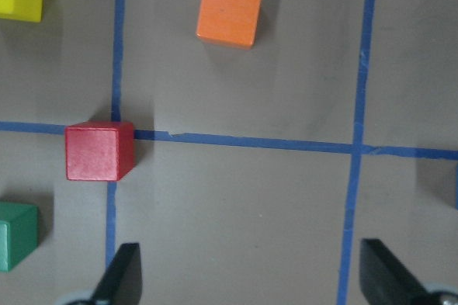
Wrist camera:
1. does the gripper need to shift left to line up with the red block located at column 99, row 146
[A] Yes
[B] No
[A]
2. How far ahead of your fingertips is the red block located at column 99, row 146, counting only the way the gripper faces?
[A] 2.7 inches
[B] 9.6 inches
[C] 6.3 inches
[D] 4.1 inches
[C]
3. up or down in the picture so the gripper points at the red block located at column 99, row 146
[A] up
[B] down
[A]
